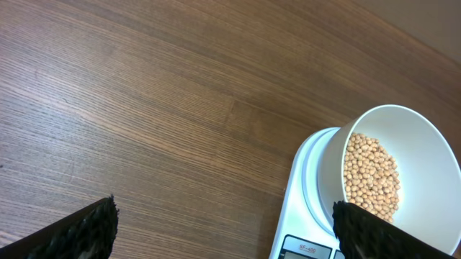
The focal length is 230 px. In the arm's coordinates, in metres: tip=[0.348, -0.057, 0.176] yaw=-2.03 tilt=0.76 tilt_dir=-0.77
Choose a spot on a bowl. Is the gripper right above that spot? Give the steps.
Bowl: at (426, 216)
Going straight down, the gripper lands at: (184, 198)
Error right in the image ≈ 0.277 m
Error up in the image ≈ -0.018 m
Image right, in the arm's axes = (cos(yaw), sin(yaw)) = (cos(-2.03), sin(-2.03)) = (-0.443, -0.896)
Image up, in the arm's axes = (-sin(yaw), cos(yaw)) = (0.896, -0.443)
Move = error right × image right + error up × image up = 0.277 × (-0.443, -0.896) + (-0.018) × (0.896, -0.443) = (-0.139, -0.240) m
Target = tip + move = (0.348, -0.057) + (-0.139, -0.240) = (0.209, -0.297) m
Distance to move = √((-0.139)² + (-0.240)²) = 0.277 m
Lined up (within 0.02 m)? 0.277 ≥ 0.02, so no
